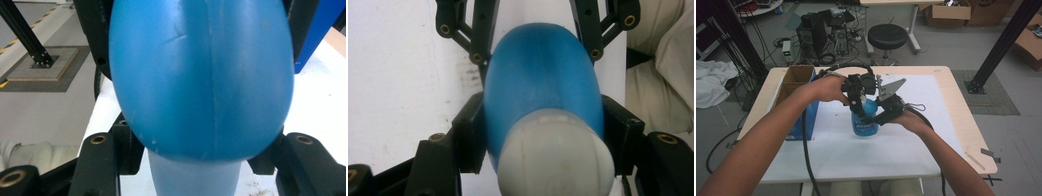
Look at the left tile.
the blue bottle near column 200, row 73 depth from viewpoint (metres): 0.048
the spot at pixel column 128, row 158 depth estimate (metres): 0.076
relative depth the spot at pixel column 80, row 58 wrt the spot at pixel column 84, row 86 (metres): 0.249
the blue bottle near column 200, row 73 / the spot at pixel column 84, row 86 distance (metres): 1.468
the spot at pixel column 128, row 158–the spot at pixel column 335, row 151 distance (metres): 0.288
depth at the spot at pixel column 245, row 15 (metres): 0.048
Distance (the spot at pixel column 80, row 58, the spot at pixel column 72, row 22) (metres): 0.865
